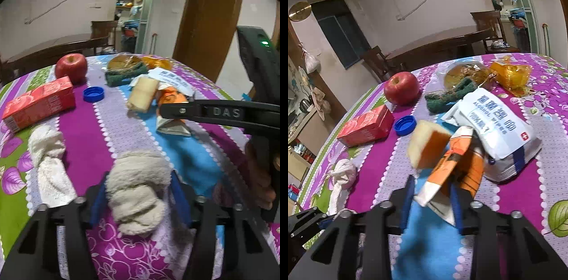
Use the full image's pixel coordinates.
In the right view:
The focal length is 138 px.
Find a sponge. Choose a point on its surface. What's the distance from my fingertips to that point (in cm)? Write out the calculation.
Where the fingertips would meet: pixel (432, 181), depth ≈ 12.9 cm
Sponge: pixel (426, 145), depth ≈ 13.6 cm
Ahead = object depth - fingertip depth = 13.6 - 12.9 = 0.7 cm
Right of the fingertips ≈ -0.6 cm
Down from the fingertips ≈ -3.4 cm
Total distance = √(ahead² + right² + down²) = √(0.7² + (-0.6)² + (-3.4)²) = 3.5 cm
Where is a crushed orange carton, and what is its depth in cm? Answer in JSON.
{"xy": [451, 161], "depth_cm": 11.0}
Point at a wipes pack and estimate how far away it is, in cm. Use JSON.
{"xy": [496, 134], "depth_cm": 11.1}
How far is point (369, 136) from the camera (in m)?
0.23
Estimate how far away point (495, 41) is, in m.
1.32
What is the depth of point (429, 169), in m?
0.16
